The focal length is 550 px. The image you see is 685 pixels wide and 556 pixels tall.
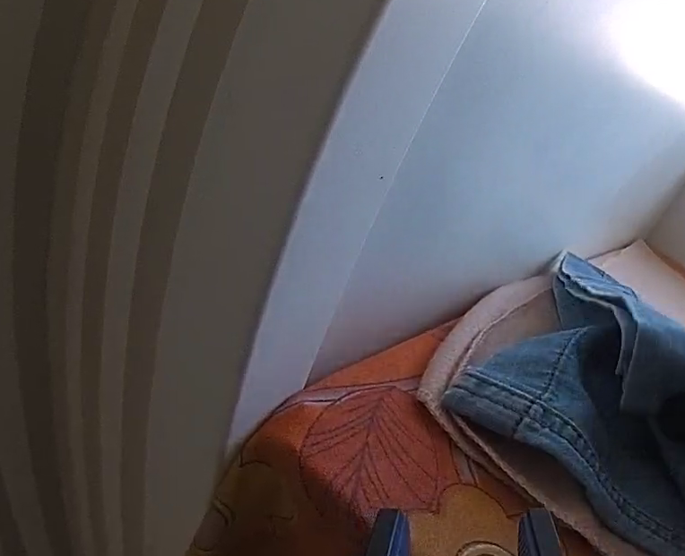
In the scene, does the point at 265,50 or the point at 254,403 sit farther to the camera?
the point at 254,403

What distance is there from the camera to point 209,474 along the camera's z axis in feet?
0.480

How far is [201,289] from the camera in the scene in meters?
0.125

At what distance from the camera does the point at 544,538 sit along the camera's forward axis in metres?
0.088

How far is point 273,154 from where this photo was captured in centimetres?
10.6

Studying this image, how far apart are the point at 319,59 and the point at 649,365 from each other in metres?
0.130

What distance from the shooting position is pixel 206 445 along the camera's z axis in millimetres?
142

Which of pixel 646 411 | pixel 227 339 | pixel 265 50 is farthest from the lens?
pixel 646 411

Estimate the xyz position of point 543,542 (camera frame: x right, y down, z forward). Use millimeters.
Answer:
(35, 48, 87)

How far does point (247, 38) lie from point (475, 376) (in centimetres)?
12.6

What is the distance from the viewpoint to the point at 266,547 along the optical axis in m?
0.140

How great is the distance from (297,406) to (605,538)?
0.099 m

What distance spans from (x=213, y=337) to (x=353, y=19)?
7.7 centimetres

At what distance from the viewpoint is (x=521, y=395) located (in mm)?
167

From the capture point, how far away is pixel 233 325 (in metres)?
0.125

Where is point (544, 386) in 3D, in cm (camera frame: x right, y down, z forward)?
(6.6, 3.5, 17.1)

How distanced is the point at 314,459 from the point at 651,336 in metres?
0.108

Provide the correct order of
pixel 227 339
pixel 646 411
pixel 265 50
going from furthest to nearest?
pixel 646 411 > pixel 227 339 > pixel 265 50

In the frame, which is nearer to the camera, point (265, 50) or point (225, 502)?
point (265, 50)

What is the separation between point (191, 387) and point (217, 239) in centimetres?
4.2

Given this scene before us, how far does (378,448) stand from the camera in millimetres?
152

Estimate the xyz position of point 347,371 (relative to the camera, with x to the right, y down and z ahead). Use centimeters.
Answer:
(0.1, 3.1, 18.1)

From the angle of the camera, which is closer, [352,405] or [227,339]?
[227,339]
